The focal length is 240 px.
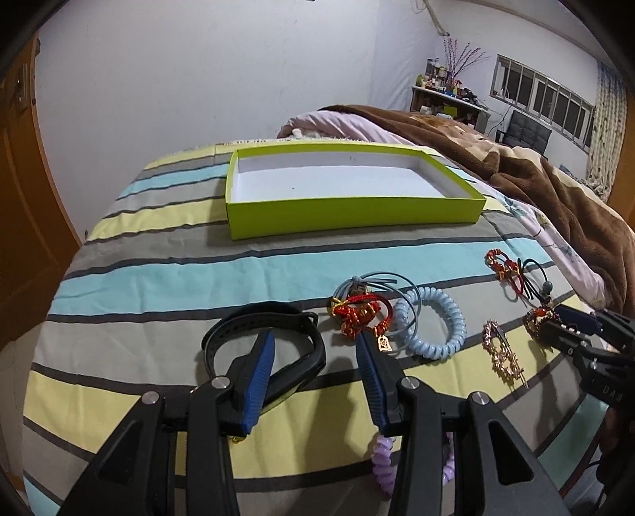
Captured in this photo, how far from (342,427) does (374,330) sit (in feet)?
0.19

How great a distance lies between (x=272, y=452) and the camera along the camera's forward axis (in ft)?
0.30

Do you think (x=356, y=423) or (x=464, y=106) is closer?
(x=356, y=423)

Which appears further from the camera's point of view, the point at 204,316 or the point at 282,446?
the point at 204,316

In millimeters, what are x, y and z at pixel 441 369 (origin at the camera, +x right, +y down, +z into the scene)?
(78, 59, 126)

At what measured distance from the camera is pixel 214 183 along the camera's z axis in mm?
269

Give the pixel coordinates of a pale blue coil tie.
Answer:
(437, 330)

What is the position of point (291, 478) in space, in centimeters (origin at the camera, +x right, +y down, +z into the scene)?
(-1.0, 9.6, 8.3)

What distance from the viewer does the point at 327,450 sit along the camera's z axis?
9.6 centimetres

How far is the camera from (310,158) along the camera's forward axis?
301 mm

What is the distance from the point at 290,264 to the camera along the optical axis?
179 millimetres

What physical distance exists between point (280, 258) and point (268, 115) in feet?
4.40

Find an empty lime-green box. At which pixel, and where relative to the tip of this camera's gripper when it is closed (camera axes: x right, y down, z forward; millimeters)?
(353, 218), offset (34, -81, 74)

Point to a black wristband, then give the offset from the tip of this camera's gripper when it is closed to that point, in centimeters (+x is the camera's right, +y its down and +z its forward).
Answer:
(302, 341), offset (-0.7, 0.5, 0.7)

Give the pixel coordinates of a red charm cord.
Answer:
(363, 314)

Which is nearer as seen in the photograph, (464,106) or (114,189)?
(114,189)

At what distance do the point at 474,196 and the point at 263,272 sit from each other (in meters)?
0.26

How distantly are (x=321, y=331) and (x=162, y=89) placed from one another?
123.8cm

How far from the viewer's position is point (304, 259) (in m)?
0.18

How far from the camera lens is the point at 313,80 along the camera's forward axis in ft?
3.82

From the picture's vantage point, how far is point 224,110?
98.4cm
